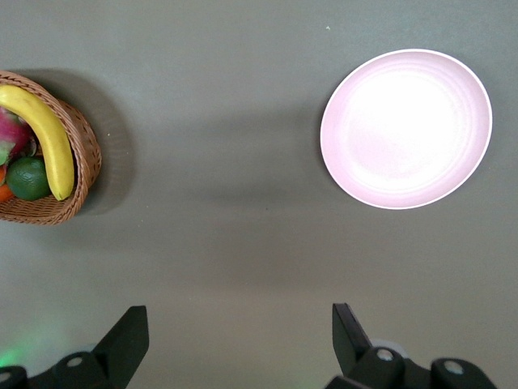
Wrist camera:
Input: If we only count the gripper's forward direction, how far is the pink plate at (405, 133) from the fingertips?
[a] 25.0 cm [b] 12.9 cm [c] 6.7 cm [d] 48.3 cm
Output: a
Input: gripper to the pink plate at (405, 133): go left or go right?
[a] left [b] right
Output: b
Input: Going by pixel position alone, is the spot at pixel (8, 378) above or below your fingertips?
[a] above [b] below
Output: b
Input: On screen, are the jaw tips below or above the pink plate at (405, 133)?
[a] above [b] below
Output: b
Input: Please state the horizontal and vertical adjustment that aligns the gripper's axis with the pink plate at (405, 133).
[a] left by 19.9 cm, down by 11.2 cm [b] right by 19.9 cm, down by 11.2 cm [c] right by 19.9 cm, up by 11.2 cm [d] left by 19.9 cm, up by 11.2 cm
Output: c
